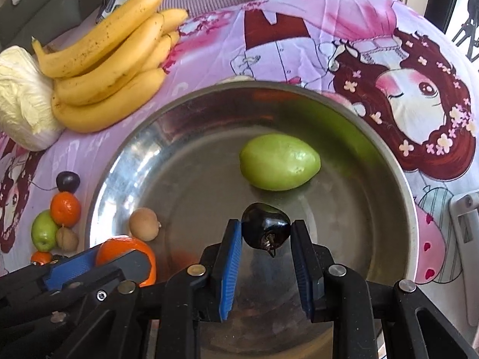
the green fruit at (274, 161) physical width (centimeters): 4
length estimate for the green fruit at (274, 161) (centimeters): 5
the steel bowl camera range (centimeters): 19
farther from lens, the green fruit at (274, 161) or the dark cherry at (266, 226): green fruit
